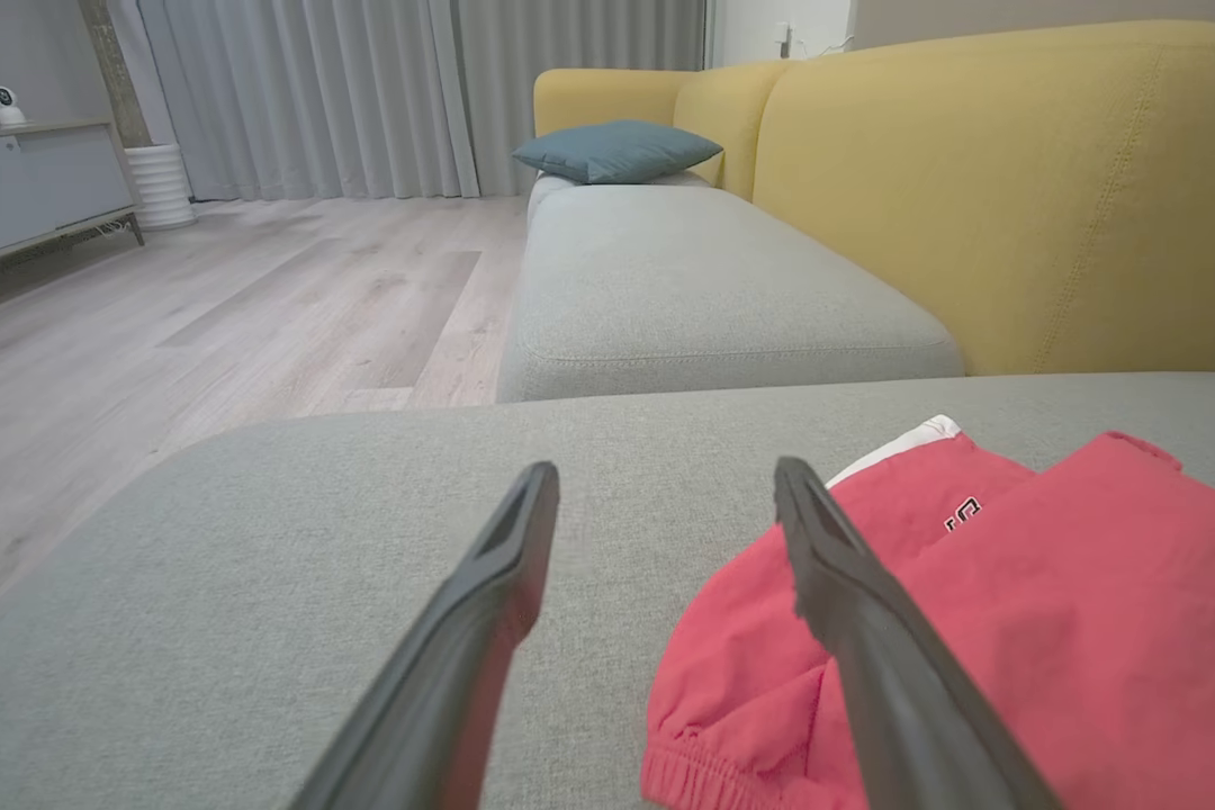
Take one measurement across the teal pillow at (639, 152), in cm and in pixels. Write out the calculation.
Real size ≈ 64.4 cm
Opposite edges: (514, 152), (718, 152)
Apparent size = 718 − 514 = 204 px
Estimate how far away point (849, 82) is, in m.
1.018
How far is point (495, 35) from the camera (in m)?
3.040
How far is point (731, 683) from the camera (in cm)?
18.4
